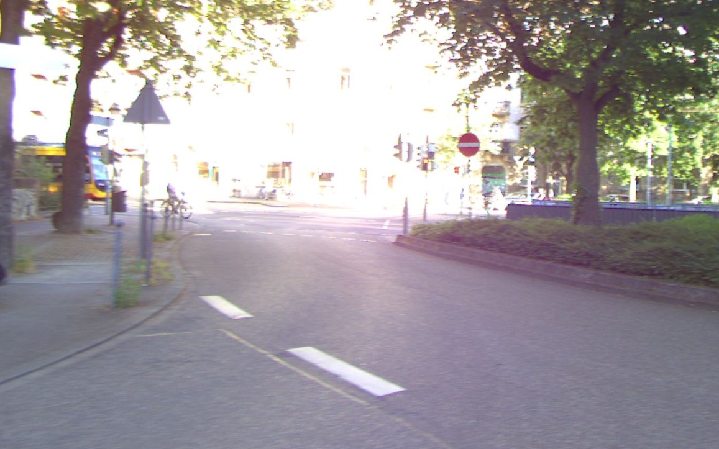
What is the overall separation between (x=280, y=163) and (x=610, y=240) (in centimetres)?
4811

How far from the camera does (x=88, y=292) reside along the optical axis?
800 cm

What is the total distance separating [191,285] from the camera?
29.4 ft

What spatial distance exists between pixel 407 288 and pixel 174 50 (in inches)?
632

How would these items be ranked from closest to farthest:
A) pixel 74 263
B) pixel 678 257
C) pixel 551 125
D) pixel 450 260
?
pixel 678 257 → pixel 74 263 → pixel 450 260 → pixel 551 125

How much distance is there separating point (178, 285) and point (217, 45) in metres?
13.0

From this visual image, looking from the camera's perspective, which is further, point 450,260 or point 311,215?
point 311,215

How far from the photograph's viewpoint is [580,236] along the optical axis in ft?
36.8

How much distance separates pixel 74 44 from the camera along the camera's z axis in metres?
17.5

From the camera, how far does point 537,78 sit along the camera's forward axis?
16567 millimetres

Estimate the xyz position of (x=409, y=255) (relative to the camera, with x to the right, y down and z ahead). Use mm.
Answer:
(1087, 643, 13328)

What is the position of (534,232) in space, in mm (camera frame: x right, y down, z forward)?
(3472, 154, 11974)

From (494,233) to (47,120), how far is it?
5907 cm

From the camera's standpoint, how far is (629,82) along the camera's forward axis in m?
15.0

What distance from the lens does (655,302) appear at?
8382mm

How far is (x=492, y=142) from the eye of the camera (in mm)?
48614

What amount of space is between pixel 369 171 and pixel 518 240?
3646 cm

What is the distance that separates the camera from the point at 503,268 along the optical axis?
11671mm

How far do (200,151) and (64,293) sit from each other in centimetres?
4771

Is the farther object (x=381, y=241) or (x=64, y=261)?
(x=381, y=241)

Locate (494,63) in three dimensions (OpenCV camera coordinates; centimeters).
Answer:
(341, -389, 1503)

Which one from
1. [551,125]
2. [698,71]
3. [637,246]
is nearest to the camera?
[637,246]

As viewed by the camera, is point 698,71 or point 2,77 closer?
point 2,77
